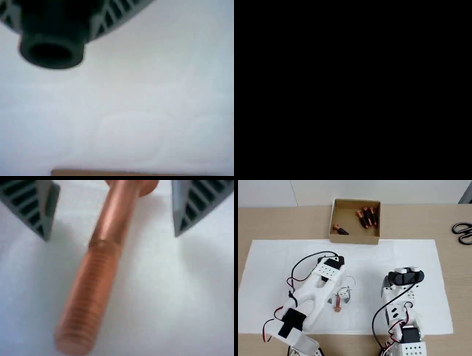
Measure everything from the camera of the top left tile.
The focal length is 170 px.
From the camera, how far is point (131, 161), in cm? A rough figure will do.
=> about 17 cm
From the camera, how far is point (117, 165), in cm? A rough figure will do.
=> about 17 cm
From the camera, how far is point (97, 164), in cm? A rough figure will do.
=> about 17 cm
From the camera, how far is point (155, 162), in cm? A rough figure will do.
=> about 17 cm
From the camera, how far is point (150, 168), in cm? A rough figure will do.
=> about 17 cm
